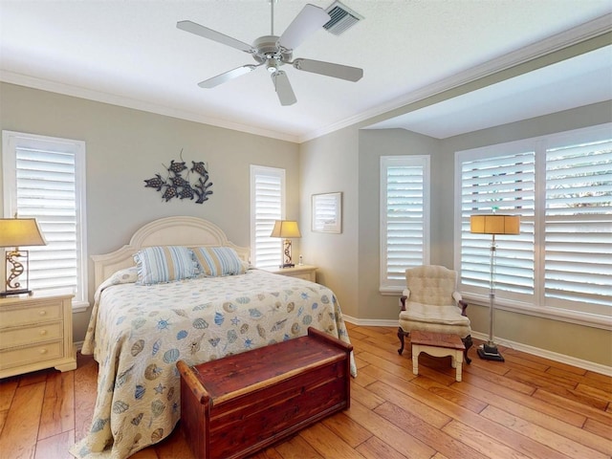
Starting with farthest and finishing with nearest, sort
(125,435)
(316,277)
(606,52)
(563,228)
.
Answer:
(316,277), (563,228), (606,52), (125,435)

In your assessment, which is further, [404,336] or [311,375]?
[404,336]

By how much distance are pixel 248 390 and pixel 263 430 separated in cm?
33

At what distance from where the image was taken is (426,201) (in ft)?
13.1

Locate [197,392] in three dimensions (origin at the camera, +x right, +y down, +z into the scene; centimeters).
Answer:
(-59, 89, 164)

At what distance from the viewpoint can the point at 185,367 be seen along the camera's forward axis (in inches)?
74.0

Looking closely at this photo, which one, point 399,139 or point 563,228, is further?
point 399,139

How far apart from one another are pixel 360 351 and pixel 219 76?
9.60ft

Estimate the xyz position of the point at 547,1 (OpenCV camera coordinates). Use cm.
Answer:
(154, -146, 191)

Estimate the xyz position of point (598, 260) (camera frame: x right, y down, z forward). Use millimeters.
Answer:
(2746, 292, 2814)

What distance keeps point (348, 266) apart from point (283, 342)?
6.67ft

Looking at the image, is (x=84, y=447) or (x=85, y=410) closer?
(x=84, y=447)

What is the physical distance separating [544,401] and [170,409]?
2.78 meters

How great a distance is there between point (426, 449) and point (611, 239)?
2577 mm

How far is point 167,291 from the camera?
2.62 meters

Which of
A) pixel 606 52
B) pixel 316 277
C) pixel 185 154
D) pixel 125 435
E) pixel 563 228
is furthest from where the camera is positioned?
pixel 316 277

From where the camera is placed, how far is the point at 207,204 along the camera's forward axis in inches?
161

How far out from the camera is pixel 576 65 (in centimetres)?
233

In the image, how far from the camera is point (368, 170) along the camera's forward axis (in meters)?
4.06

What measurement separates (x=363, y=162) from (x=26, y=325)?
3953mm

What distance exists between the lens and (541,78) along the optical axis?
254cm

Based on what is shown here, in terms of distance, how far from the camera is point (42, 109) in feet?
9.99

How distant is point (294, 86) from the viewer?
3137 millimetres
